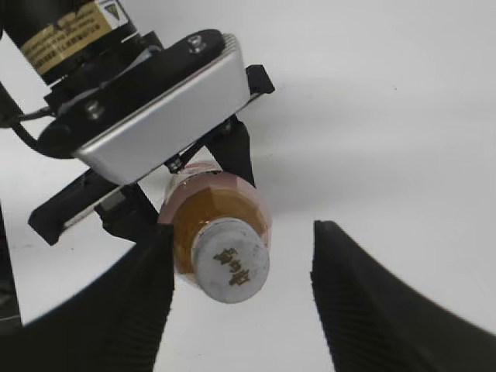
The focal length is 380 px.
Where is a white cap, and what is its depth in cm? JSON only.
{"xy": [231, 261], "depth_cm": 12.2}
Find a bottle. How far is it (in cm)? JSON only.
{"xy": [197, 209], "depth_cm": 15.3}
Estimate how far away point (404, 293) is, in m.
0.08
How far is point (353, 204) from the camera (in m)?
0.36
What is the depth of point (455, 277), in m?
0.39
